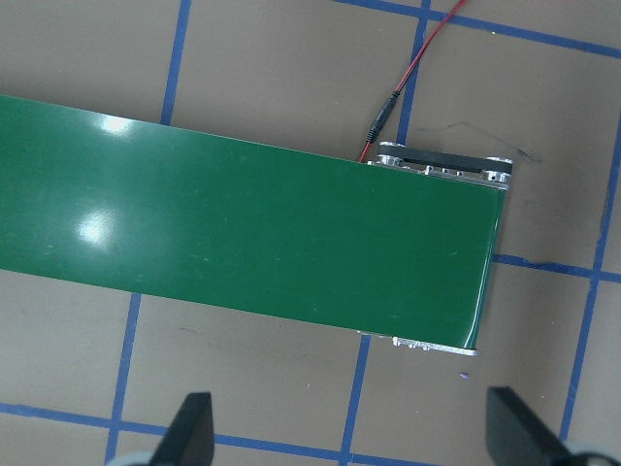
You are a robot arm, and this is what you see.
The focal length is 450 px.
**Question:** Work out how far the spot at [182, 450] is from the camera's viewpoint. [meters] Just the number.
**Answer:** 0.113

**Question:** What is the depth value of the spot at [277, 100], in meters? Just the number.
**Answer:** 0.464

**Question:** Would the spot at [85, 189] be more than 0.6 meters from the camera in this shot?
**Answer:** no

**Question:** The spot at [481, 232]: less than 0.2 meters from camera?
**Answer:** no

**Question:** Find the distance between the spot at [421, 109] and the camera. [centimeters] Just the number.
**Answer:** 47.2

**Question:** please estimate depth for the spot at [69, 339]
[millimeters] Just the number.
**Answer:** 463

